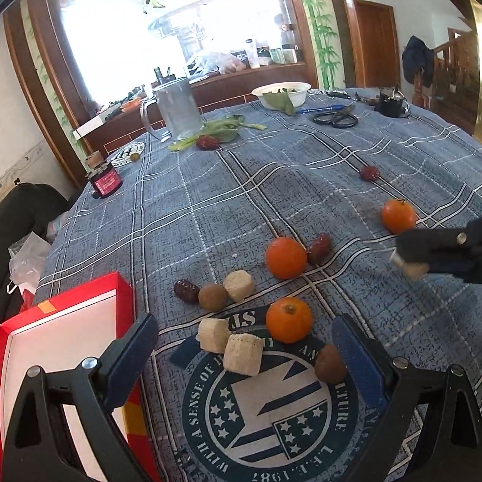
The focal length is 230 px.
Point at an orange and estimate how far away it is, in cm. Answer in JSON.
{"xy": [285, 256], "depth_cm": 16.6}
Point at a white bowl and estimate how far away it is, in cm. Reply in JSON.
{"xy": [298, 98], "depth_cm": 43.7}
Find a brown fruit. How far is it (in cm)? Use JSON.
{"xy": [331, 370], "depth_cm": 11.3}
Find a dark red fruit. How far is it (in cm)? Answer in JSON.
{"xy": [370, 173], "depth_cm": 23.4}
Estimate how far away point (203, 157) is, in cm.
34.5
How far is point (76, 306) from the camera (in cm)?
19.8
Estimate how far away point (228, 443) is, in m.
0.107
